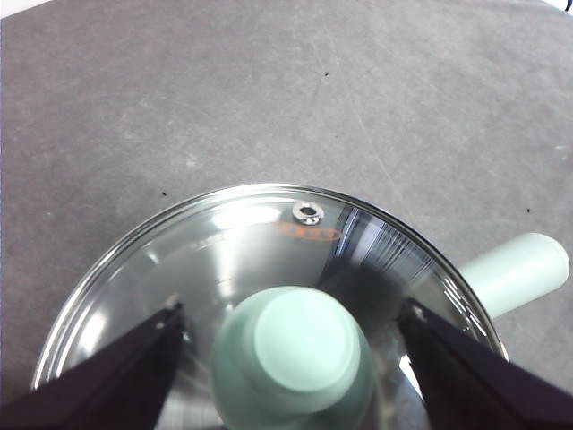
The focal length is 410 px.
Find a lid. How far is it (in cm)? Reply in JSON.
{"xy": [269, 242], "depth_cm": 16.4}
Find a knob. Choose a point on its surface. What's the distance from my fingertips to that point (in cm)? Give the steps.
Where the fingertips would meet: at (296, 313), depth: about 12.3 cm
Knob: at (300, 350), depth: about 10.1 cm
Ahead = object depth - fingertip depth = 10.1 - 12.3 = -2.2 cm
Right of the fingertips: about 0.1 cm
Down from the fingertips: about 0.4 cm
Total distance = sqrt(ahead^2 + right^2 + down^2) = sqrt((-2.2)^2 + 0.1^2 + 0.4^2) = 2.2 cm
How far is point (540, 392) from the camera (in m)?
0.072
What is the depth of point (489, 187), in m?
0.386
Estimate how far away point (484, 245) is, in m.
0.351
